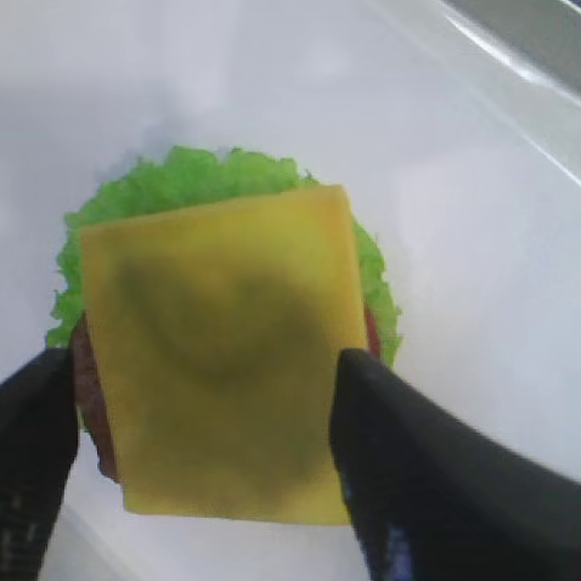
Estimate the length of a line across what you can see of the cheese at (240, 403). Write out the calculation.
Physical span ≈ 9.1 cm
Opposite edges: (209, 203), (259, 520)
Span in the image = √((259 − 209)² + (520 − 203)²) = 321 px
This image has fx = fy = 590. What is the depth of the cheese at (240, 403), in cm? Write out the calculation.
Distance = focal length × physical span ÷ span in the image = 590 × 9.1 ÷ 321 = 16.7 cm
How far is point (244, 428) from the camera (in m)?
0.169
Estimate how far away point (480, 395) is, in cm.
19.1
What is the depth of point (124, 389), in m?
0.180
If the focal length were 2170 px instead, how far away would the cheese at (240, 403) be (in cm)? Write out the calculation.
Distance = focal length × physical span ÷ span in the image = 2170 × 9.1 ÷ 321 = 61.5 cm
